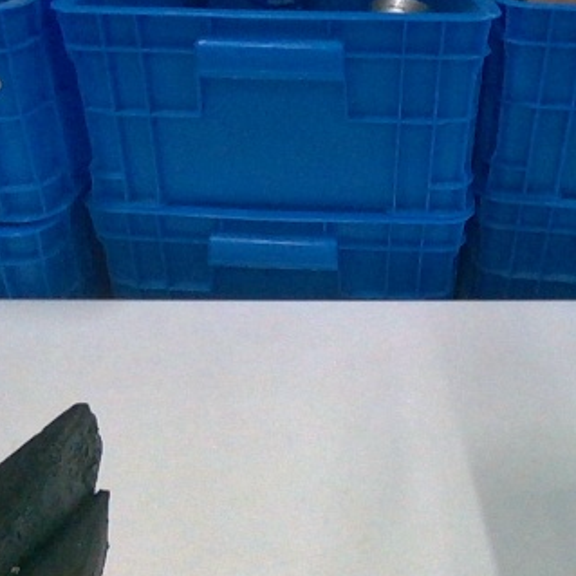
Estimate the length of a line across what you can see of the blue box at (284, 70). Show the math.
Real size ≈ 29.1 cm
Edges: (76, 68), (478, 72)
Apparent size = √((478 − 76)² + (72 − 68)²) = 402 px
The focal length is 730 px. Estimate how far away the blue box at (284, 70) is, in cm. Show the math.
Depth = focal length × real size / apparent size = 730 × 29.1 / 402 = 52.8 cm
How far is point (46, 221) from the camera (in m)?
0.56
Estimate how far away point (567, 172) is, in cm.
59.8
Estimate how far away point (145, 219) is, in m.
0.59
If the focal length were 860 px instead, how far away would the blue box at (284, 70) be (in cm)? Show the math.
Depth = focal length × real size / apparent size = 860 × 29.1 / 402 = 62.3 cm
